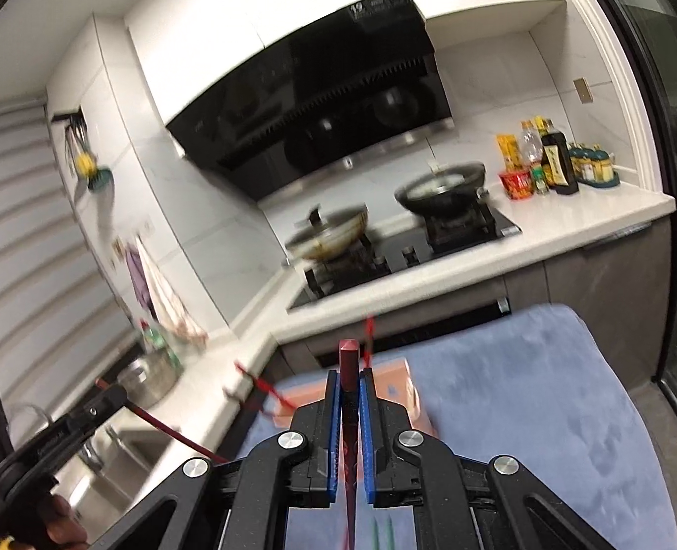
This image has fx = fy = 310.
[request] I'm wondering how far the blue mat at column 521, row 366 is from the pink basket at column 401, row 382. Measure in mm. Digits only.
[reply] 219
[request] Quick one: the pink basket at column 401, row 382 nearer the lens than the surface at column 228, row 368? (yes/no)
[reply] yes
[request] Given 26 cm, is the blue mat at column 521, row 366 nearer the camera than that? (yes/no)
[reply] no
